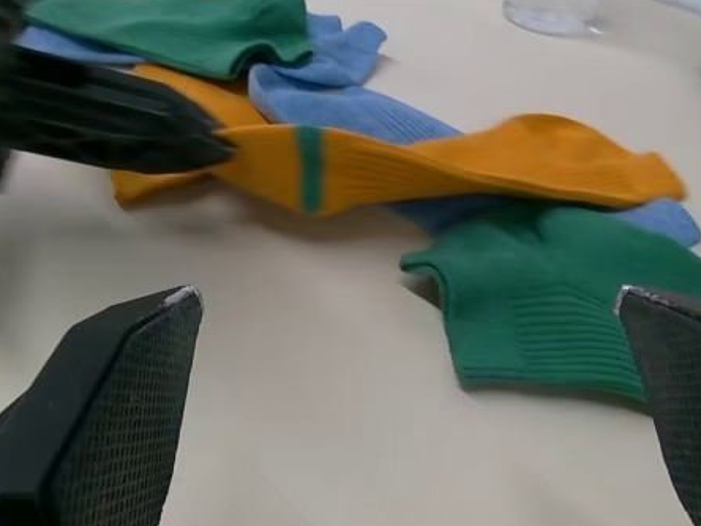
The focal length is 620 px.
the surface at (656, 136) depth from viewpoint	34.0 centimeters
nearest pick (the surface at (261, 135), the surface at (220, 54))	The surface at (261, 135)
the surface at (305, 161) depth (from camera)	22.1 centimeters
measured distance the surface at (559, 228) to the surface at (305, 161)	9.9 centimeters
